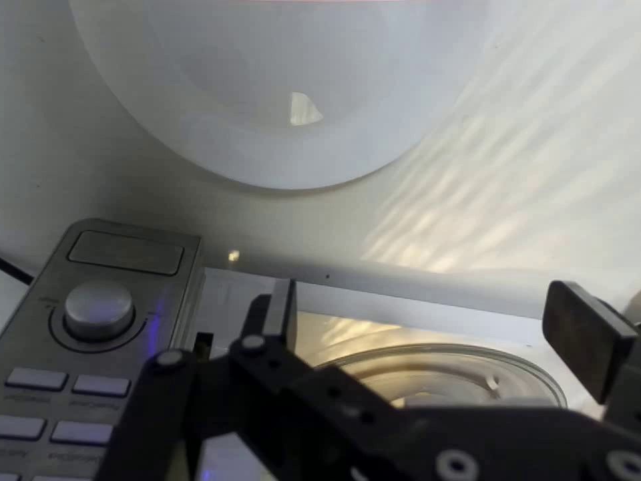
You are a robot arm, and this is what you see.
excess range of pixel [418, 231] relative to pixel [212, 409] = 21 centimeters
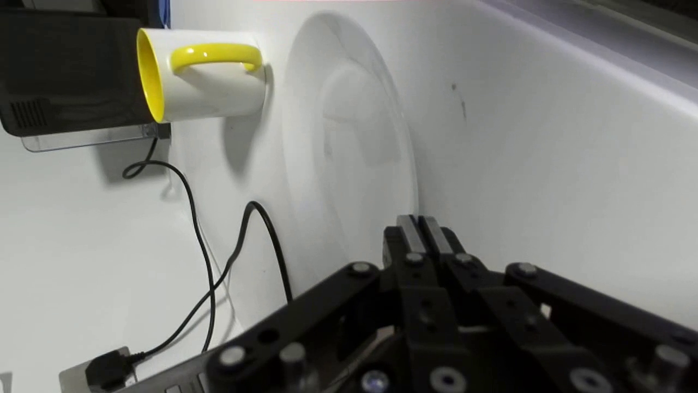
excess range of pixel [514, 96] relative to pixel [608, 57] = 3 centimeters
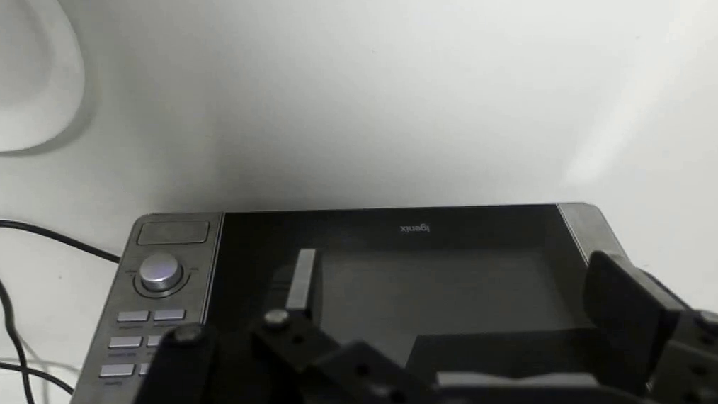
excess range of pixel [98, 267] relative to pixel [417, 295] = 13 centimeters
